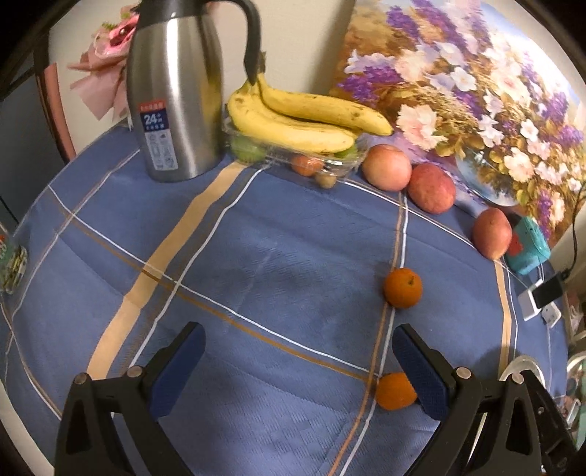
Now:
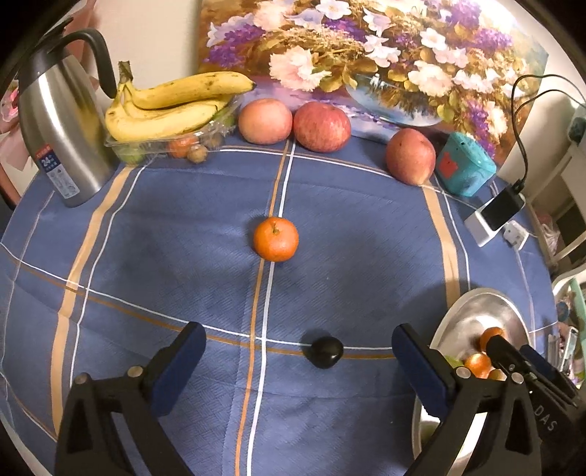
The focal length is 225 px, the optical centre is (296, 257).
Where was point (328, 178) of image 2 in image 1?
[434, 239]
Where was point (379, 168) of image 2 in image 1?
[467, 238]
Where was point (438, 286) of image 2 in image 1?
[496, 349]
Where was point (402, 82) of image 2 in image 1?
[498, 164]
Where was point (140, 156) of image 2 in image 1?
[257, 157]
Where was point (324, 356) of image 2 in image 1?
hidden
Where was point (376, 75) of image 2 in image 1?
[481, 152]
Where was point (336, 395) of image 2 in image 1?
[420, 429]
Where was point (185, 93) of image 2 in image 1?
[328, 113]
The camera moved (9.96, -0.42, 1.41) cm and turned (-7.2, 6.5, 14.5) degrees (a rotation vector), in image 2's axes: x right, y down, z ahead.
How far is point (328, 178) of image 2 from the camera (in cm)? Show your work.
Same point in image 1: (434, 239)
Lens distortion: too large to triangulate
Depth ≈ 25.6 cm
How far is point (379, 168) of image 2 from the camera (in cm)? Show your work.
Same point in image 1: (467, 238)
Lens distortion: too large to triangulate
Depth ≈ 28.2 cm
